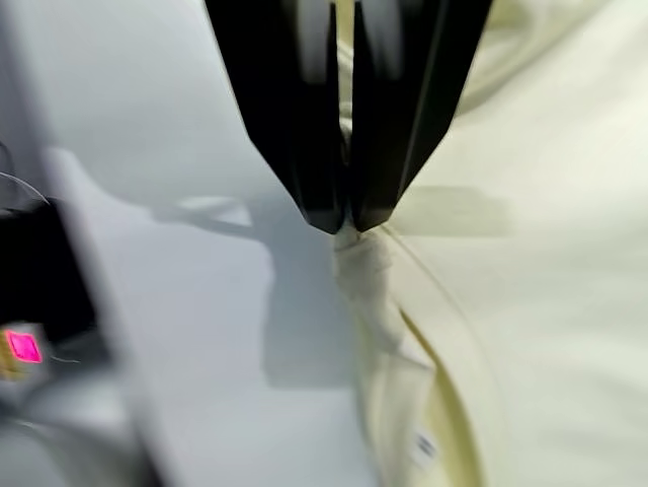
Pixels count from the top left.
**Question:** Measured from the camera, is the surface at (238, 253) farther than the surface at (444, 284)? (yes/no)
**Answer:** Yes

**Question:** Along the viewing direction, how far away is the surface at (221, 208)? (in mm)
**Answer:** Approx. 129 millimetres

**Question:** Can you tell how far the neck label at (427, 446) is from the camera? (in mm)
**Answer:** Approx. 115 millimetres

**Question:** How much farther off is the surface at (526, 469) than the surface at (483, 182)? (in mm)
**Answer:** Approx. 20 millimetres

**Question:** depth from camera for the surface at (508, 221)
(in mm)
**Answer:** Approx. 109 millimetres

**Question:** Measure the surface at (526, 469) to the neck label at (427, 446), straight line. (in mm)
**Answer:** Approx. 52 millimetres

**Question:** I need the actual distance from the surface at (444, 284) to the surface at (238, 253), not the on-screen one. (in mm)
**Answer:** Approx. 84 millimetres

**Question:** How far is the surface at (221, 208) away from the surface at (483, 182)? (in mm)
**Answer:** Approx. 102 millimetres

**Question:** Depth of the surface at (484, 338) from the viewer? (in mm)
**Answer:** Approx. 116 millimetres

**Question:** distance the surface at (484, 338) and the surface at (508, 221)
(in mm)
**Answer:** Approx. 45 millimetres

